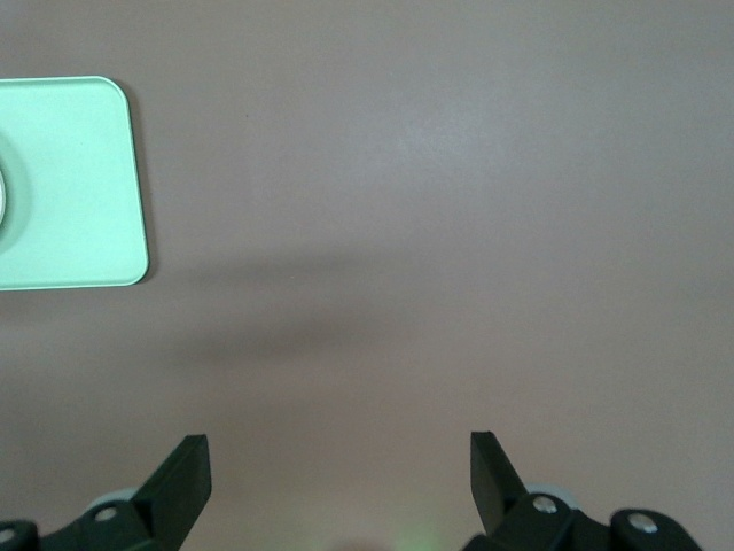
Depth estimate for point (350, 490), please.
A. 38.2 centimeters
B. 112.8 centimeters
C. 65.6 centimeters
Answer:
C.
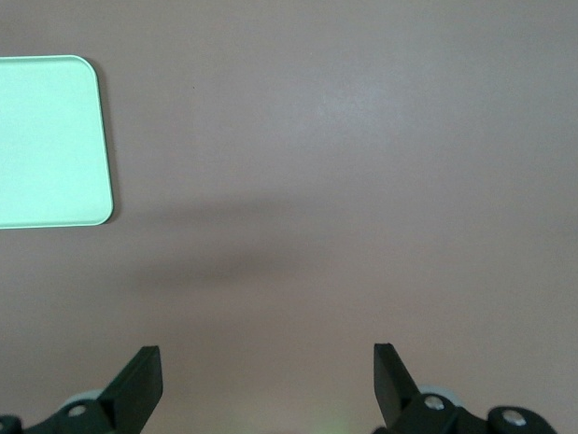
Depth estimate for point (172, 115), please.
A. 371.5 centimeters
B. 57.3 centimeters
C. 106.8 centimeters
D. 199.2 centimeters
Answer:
B.
